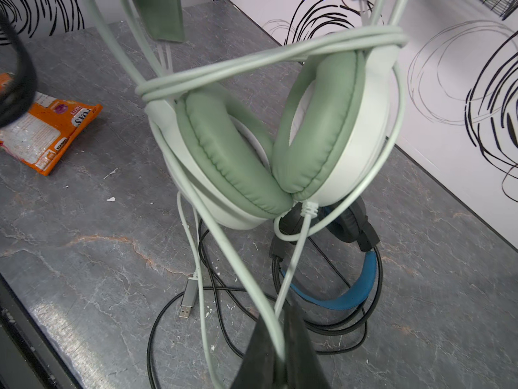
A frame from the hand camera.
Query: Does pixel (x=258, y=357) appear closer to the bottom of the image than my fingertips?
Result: Yes.
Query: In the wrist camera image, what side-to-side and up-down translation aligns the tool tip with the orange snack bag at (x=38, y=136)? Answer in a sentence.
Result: Lining up the fingers on the orange snack bag at (x=38, y=136) means moving them 34.9 centimeters left and 1.3 centimeters up.
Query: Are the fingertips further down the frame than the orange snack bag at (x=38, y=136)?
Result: Yes.
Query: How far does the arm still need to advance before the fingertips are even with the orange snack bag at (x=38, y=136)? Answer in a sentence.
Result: Only counting the approach direction, the orange snack bag at (x=38, y=136) is forward of the fingertip plane by 26.2 centimeters.
